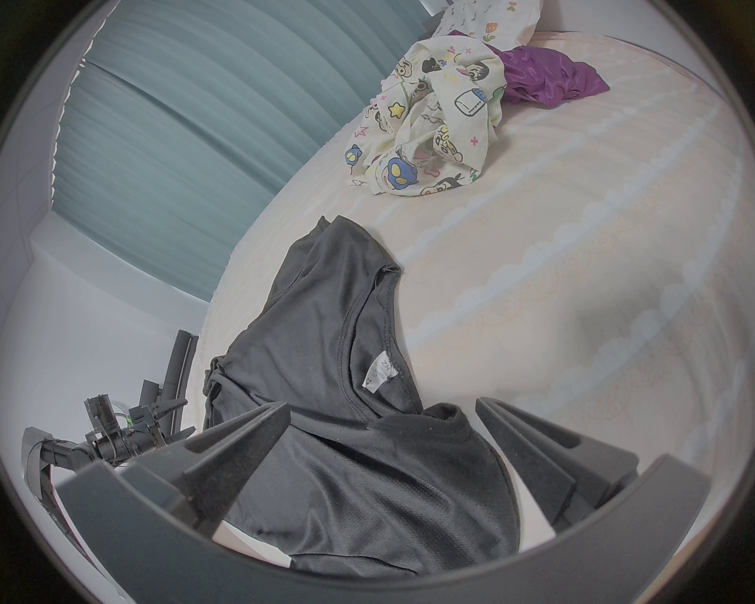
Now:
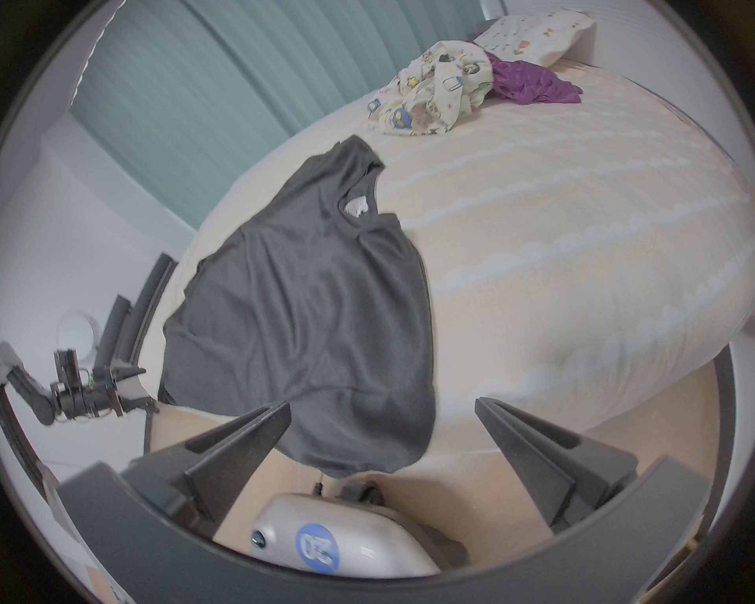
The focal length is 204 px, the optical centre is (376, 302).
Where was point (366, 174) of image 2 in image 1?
[377, 286]
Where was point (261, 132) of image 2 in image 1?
[246, 196]
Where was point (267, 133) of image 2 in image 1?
[250, 195]
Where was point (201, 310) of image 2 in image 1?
hidden
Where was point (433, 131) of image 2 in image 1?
[454, 182]
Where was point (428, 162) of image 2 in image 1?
[475, 261]
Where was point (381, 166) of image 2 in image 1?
[396, 270]
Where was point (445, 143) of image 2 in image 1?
[486, 210]
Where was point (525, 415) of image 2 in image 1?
on the gripper
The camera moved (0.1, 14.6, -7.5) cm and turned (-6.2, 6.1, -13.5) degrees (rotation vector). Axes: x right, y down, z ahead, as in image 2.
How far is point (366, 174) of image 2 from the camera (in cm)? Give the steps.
Same point in image 1: (377, 286)
Lens distortion: too large to triangulate
Estimated depth ~ 26.3 cm
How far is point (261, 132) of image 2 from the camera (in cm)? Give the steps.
Same point in image 1: (246, 196)
Lens distortion: too large to triangulate
Estimated depth ~ 116.8 cm
